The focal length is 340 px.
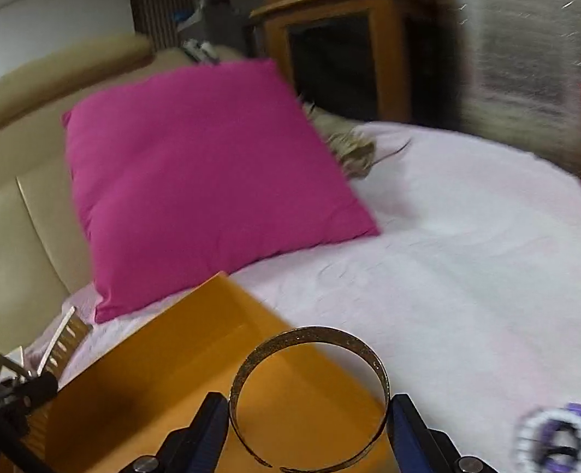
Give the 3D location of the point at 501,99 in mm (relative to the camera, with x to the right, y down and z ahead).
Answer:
(566, -419, 749)

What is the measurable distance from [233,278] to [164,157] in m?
0.17

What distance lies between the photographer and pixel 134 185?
0.37m

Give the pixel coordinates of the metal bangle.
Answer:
(309, 407)

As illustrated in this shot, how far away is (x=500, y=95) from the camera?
0.75m

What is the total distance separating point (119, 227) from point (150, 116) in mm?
158

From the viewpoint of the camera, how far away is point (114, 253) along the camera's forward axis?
355 millimetres

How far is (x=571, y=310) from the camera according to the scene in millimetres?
254

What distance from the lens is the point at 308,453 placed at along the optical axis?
174 mm

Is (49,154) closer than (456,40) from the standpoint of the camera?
Yes

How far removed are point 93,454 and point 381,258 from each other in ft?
1.20

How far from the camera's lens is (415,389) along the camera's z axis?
0.22 meters

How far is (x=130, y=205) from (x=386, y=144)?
418 millimetres

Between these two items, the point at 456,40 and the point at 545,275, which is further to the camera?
the point at 456,40

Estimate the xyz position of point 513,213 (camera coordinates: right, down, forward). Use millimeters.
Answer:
(317, -50, 410)

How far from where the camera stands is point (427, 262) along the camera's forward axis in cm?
35.9

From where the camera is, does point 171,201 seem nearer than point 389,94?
Yes

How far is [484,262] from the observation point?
0.36 m

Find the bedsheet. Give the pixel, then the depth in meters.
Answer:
(490, 281), 0.318 meters
